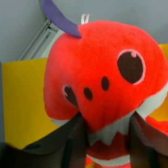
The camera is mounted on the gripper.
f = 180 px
Estimate how far from the lens the yellow top board at (x=24, y=103) is. Answer in a sentence. The yellow top board at (x=24, y=103) sits 25.1 centimetres from the camera.
how much to nudge the hand left or right for the yellow top board at (x=24, y=103)
Answer in a sentence. I need to move sideways to line up with the yellow top board at (x=24, y=103), and the move is 11.4 centimetres to the left.
